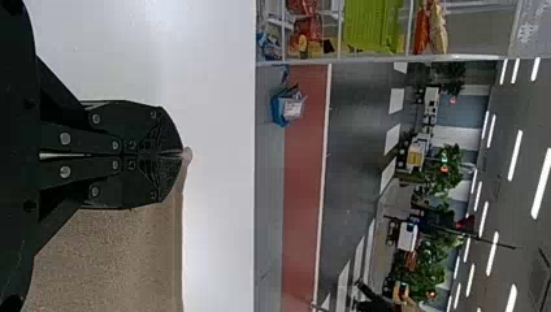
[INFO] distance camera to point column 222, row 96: 0.414 m
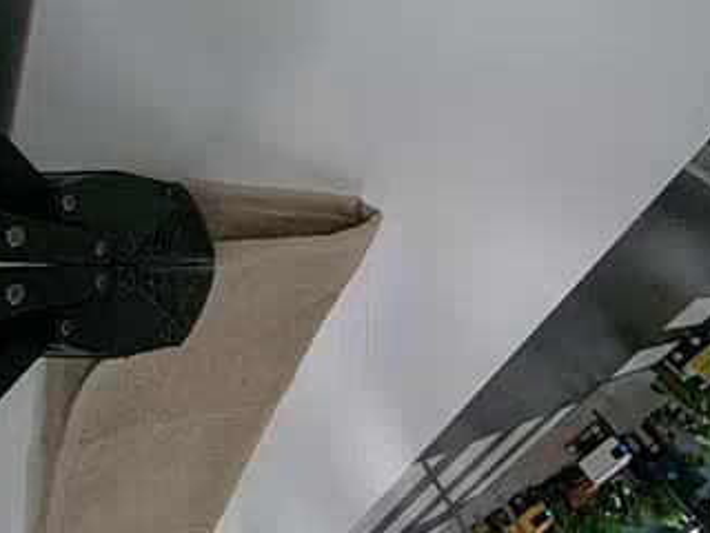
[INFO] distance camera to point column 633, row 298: 4.036 m
